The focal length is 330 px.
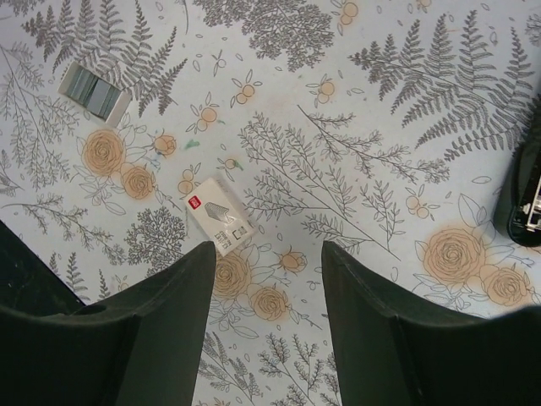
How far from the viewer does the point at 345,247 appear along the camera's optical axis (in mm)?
251

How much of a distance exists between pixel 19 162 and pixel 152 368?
0.310 m

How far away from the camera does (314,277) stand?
256 mm

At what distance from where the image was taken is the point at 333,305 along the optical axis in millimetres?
119

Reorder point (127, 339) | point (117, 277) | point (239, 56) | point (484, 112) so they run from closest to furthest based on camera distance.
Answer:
1. point (127, 339)
2. point (484, 112)
3. point (239, 56)
4. point (117, 277)

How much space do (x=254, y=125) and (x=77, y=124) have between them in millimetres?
157

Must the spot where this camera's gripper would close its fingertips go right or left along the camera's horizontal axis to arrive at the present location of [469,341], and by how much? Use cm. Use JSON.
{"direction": "right", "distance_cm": 2.8}

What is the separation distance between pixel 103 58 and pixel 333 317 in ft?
0.927

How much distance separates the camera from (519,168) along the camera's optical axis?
0.216 metres

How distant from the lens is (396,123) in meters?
0.242

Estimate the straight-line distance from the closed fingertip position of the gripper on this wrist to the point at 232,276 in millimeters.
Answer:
126

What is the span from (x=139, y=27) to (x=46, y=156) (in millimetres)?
139

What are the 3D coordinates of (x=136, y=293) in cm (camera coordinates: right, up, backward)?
(-3.5, -2.3, -8.7)

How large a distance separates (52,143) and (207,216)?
0.162 m

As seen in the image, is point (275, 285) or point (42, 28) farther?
point (42, 28)

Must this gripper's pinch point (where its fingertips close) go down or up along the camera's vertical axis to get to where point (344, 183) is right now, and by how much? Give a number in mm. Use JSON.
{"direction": "up", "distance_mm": 36}

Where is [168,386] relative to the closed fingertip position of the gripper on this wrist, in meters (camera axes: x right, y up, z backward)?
(-0.024, -0.026, 0.066)

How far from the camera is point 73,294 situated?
29.3 cm

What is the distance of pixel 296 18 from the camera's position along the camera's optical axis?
25.1 centimetres

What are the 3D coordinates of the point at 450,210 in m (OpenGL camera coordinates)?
(0.130, -0.003, -0.238)

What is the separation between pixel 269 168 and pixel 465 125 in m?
0.145

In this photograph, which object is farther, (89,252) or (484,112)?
(89,252)

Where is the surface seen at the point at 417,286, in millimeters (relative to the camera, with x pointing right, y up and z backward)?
(108, -59, -244)

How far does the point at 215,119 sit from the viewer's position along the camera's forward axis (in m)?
0.265

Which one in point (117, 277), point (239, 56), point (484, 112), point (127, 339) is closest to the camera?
point (127, 339)

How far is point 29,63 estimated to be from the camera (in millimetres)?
291

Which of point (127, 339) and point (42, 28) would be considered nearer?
point (127, 339)
